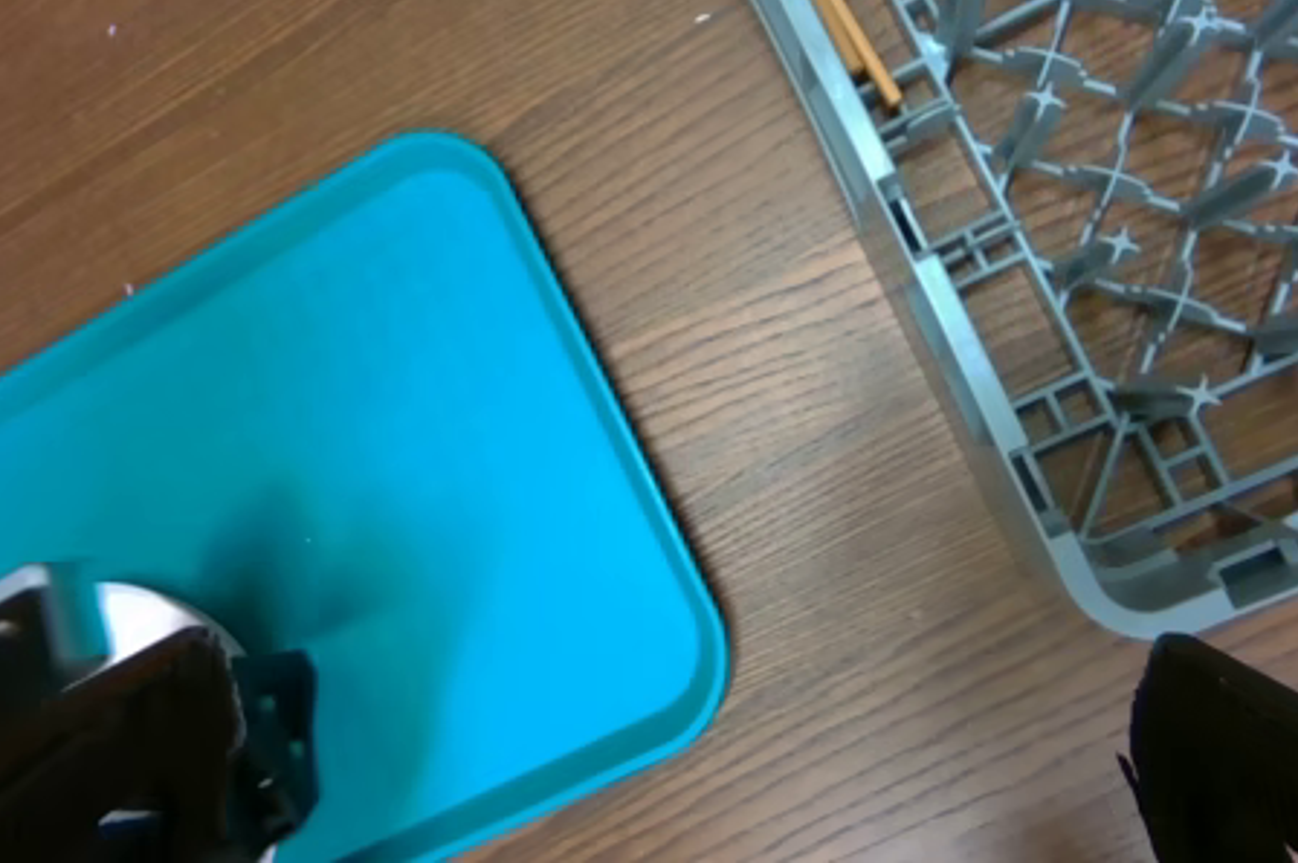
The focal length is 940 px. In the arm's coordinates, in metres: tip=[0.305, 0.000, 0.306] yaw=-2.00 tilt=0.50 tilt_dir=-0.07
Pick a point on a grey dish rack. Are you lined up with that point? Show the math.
Grey dish rack: at (1215, 369)
Going straight down, the gripper lands at: (822, 448)
Gap right in the image ≈ 0.153 m
Gap up in the image ≈ 0.035 m
Image right, in the arm's axes = (cos(yaw), sin(yaw)) = (cos(-2.00), sin(-2.00)) = (-0.416, -0.909)
Image up, in the arm's axes = (-sin(yaw), cos(yaw)) = (0.909, -0.416)
Move = gap right × image right + gap up × image up = 0.153 × (-0.416, -0.909) + 0.035 × (0.909, -0.416) = (-0.032, -0.154) m
New position = tip + move = (0.305, 0.000) + (-0.032, -0.154) = (0.273, -0.154) m
Length of the move = √((-0.032)² + (-0.154)²) = 0.157 m
Lined up (within 0.02 m)? 0.157 ≥ 0.02, so no
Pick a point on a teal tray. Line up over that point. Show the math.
Teal tray: at (320, 444)
Going straight down, the gripper lands at: (822, 448)
Gap right in the image ≈ -0.240 m
Gap up in the image ≈ -0.003 m
Image right, in the arm's axes = (cos(yaw), sin(yaw)) = (cos(-2.00), sin(-2.00)) = (-0.416, -0.909)
Image up, in the arm's axes = (-sin(yaw), cos(yaw)) = (0.909, -0.416)
Move = gap right × image right + gap up × image up = -0.240 × (-0.416, -0.909) + (-0.003) × (0.909, -0.416) = (0.097, 0.219) m
New position = tip + move = (0.305, 0.000) + (0.097, 0.219) = (0.402, 0.219) m
Length of the move = √(0.097² + 0.219²) = 0.240 m
Lined up before the move (within 0.02 m)? 0.240 ≥ 0.02, so no
